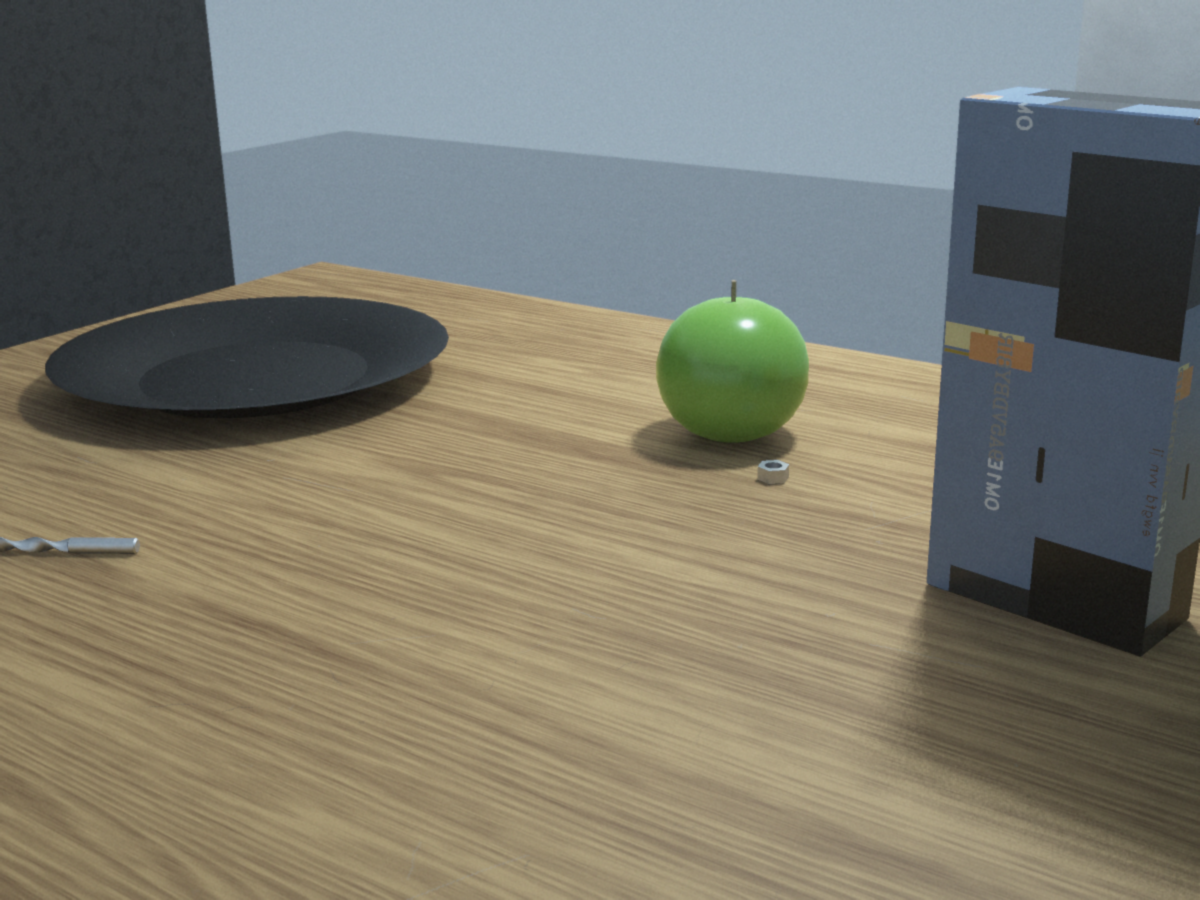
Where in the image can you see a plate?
(247, 355)

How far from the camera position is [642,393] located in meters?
0.79

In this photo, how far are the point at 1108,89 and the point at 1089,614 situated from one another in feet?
4.55

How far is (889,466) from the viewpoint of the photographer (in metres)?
0.69

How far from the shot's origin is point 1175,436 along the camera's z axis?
48.5 centimetres

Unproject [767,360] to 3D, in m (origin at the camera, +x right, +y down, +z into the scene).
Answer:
(0.078, -0.042, 0.682)

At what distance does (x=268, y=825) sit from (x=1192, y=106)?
36.6cm

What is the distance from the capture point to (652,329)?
2.993 ft

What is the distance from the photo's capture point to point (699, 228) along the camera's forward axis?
4617 millimetres

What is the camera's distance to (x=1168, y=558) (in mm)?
507

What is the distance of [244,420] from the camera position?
2.501 ft

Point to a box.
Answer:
[1072, 364]

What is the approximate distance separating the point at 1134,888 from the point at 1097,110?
0.790 feet

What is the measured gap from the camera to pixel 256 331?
0.89m

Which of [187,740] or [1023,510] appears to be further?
[1023,510]

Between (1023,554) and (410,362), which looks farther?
(410,362)

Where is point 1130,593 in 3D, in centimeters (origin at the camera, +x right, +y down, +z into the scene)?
(18.4, 5.0, 50.6)

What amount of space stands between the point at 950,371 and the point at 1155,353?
78mm

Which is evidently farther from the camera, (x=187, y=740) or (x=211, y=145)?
(x=211, y=145)
